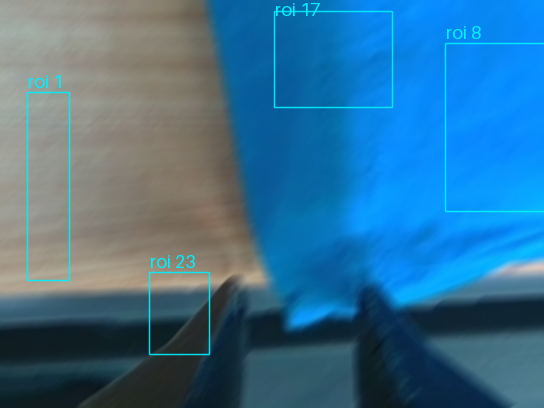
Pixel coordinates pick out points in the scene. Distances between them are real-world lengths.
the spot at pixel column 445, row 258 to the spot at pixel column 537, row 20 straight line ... 5.7 cm
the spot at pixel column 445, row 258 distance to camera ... 14.8 cm
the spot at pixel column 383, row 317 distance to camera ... 12.1 cm
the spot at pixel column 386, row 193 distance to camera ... 12.9 cm
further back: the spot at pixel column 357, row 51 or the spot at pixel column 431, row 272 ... The spot at pixel column 431, row 272
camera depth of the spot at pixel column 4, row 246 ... 13.7 cm
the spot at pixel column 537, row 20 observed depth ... 10.3 cm
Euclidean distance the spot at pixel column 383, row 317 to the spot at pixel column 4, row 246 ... 6.5 cm
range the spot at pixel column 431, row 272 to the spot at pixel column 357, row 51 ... 6.1 cm
